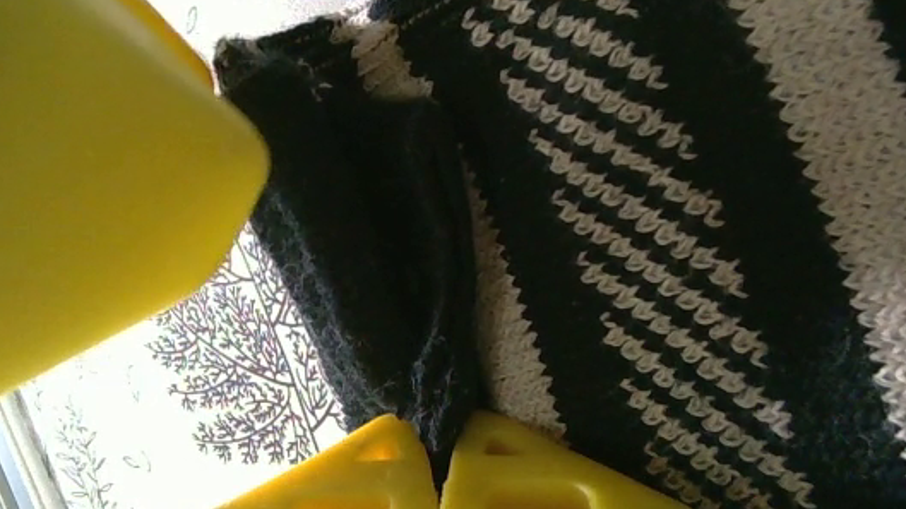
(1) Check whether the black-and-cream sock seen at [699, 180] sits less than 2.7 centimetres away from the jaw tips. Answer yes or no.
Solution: No.
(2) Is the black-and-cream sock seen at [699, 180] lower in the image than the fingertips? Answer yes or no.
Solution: No.
